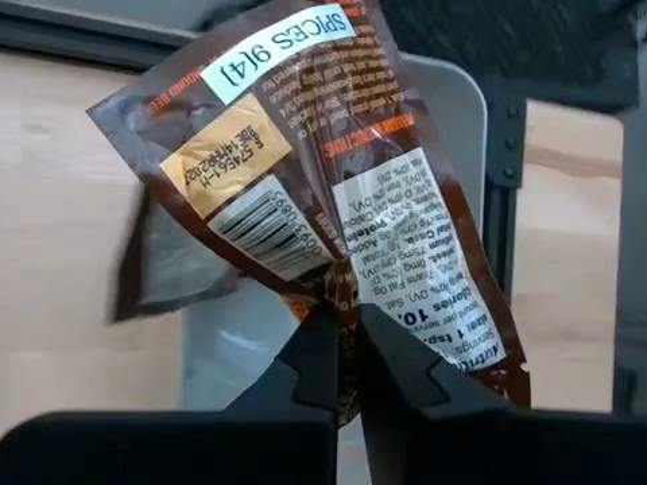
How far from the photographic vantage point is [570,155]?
33.4 centimetres

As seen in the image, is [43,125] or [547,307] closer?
[43,125]

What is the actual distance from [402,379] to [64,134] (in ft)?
0.791

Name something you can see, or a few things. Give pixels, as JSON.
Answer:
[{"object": "dark brown packet", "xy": [328, 189]}]

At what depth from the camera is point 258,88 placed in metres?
0.091

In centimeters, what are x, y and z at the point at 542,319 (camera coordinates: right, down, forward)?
(15.7, 5.6, 32.0)

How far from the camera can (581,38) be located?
720 mm

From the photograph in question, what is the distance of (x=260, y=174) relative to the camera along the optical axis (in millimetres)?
90

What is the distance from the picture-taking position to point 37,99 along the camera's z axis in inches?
9.06

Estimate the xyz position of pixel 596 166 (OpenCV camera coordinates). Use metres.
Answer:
(0.208, -0.058, 0.341)

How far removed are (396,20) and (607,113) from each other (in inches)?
14.80

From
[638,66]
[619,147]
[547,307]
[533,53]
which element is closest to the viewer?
[547,307]

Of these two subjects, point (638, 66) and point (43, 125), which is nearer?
point (43, 125)

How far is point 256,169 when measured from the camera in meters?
0.090

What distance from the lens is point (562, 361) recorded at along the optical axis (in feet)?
1.060

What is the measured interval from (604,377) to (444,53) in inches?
19.13

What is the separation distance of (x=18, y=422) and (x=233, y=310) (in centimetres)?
12.8

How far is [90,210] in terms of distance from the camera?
0.237 m
